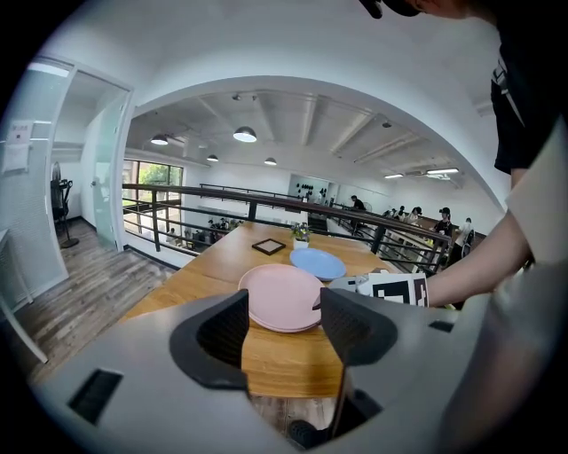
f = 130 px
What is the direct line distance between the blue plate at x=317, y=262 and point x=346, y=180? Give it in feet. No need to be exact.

That's roughly 19 feet.

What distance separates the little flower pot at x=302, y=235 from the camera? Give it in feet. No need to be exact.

2 feet from the camera.

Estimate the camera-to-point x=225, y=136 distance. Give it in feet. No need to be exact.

Depth: 15 feet.

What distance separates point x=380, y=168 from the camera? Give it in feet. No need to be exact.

Somewhere near 17 feet.

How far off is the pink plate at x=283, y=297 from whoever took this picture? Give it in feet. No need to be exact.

It's about 1 foot away.

